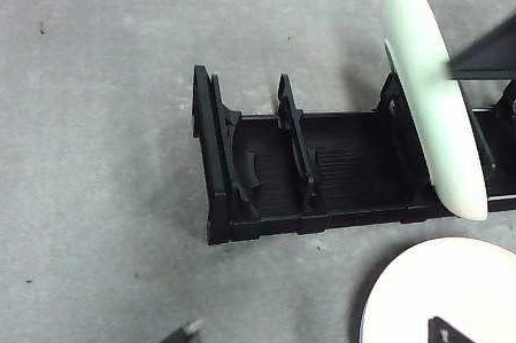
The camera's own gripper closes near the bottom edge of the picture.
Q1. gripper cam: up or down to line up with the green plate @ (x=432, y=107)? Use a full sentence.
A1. In the camera picture, the vertical way to aim at the green plate @ (x=432, y=107) is up.

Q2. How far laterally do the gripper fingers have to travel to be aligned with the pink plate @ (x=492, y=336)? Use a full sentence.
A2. The arm's lateral step to align the jaws with the pink plate @ (x=492, y=336) is 6 inches right.

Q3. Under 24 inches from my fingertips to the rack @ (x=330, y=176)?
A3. Yes.

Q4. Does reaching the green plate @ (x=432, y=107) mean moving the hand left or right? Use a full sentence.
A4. In this image, the green plate @ (x=432, y=107) sits on the gripper's right.

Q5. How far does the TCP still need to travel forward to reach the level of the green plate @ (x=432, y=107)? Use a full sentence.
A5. Along where the gripper points, the separation between its tips and the green plate @ (x=432, y=107) is 9 inches.

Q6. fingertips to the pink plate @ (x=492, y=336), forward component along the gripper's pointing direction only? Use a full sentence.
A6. Looking down the gripper's axis, the fingertips are behind the pink plate @ (x=492, y=336) by 10 inches.

